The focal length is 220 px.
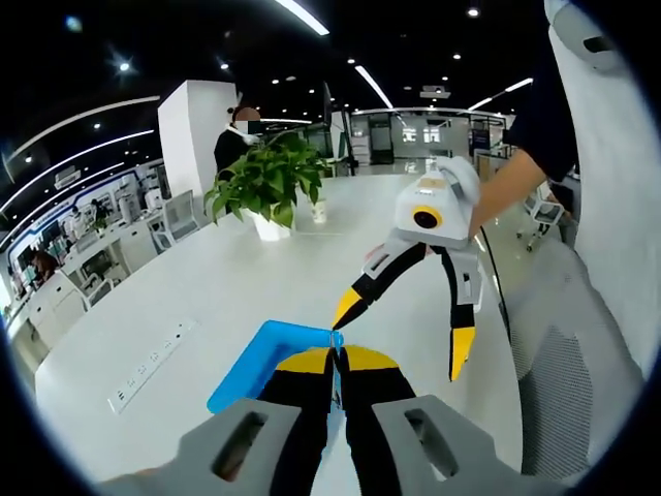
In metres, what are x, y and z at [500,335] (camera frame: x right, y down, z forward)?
(0.268, 0.139, 0.256)

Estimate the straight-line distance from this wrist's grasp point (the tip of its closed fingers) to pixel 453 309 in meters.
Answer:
0.117

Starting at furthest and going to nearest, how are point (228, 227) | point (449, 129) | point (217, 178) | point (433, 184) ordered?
point (449, 129)
point (228, 227)
point (217, 178)
point (433, 184)

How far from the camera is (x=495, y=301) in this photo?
0.323m

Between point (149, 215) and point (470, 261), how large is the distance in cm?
308.1

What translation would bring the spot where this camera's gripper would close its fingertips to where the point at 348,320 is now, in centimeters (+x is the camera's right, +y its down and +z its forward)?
(1.1, 1.8, 10.8)

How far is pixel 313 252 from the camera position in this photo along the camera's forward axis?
599 millimetres

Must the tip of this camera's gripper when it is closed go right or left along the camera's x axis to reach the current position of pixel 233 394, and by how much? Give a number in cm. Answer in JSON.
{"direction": "left", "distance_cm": 13.3}

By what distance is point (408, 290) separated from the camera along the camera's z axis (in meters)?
0.404

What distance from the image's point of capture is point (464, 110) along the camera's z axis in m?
4.180

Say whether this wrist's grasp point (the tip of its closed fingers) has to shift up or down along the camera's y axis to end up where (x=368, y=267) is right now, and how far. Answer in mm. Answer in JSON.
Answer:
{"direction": "up", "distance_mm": 39}

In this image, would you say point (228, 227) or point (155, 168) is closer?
point (228, 227)

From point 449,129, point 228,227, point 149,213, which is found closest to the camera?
point 228,227

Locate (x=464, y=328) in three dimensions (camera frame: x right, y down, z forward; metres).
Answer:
(0.112, 0.068, 0.155)

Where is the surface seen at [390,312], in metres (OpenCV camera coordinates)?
(0.098, 0.110, 0.360)

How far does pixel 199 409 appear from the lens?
0.203 metres

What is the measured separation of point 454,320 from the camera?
0.163 m

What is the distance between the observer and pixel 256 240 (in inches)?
29.20

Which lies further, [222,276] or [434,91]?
[434,91]

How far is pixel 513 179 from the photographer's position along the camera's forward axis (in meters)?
0.202

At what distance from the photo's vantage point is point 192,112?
6.960 feet

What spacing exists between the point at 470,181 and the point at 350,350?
169 mm

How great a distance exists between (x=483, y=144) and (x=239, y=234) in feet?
20.476

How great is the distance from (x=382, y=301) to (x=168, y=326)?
0.467m

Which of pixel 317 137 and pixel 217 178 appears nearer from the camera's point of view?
pixel 217 178

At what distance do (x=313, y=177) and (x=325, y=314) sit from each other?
0.395 m

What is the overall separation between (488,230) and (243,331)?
283.2cm
